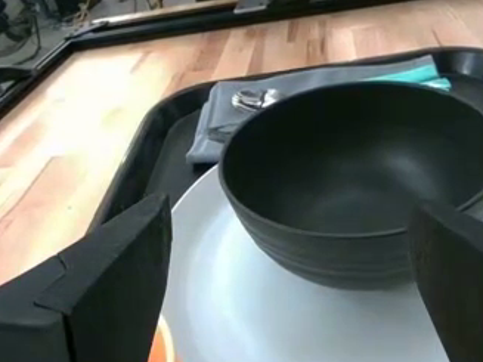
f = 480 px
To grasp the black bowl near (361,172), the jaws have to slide right.
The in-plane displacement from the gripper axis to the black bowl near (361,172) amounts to 0.069 m to the right and 0.085 m down.
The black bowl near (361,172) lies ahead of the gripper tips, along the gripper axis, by 0.209 m.
